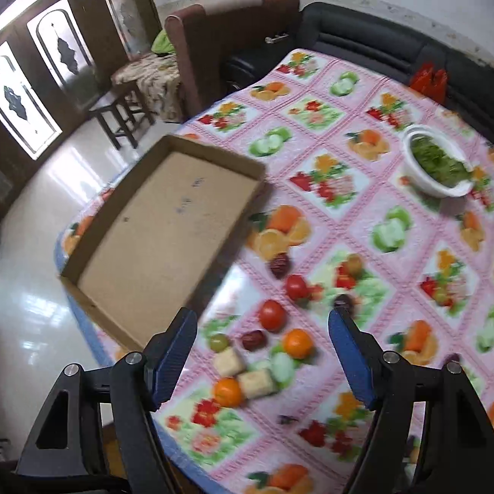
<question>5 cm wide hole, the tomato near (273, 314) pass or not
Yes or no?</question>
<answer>Yes.</answer>
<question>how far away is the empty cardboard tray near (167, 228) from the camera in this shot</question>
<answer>32.3 cm.</answer>
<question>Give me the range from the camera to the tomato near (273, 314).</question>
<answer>25.6 cm.</answer>
